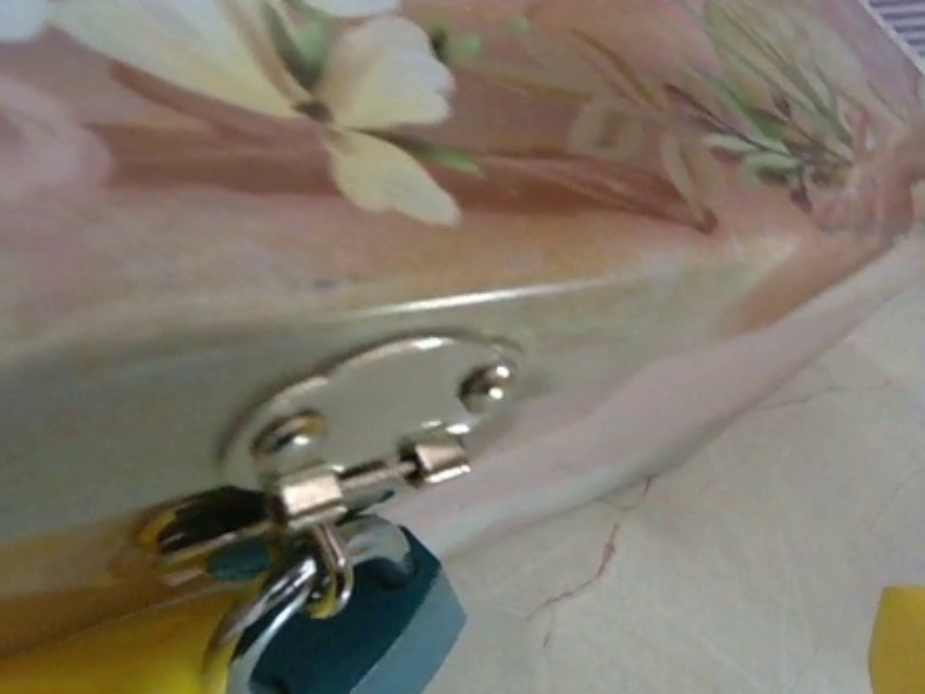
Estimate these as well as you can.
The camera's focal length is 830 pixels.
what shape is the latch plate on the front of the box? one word Oval
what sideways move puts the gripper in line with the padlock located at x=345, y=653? 0.022 meters left
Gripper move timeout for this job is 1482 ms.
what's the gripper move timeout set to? It's set to 1482 ms.
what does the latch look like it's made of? shiny metal
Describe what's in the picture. A close-up of a glossy box with a floral print, its metal latch hung with a dark teal padlock, sitting on a pale veined surface with bits of yellow at the edges.
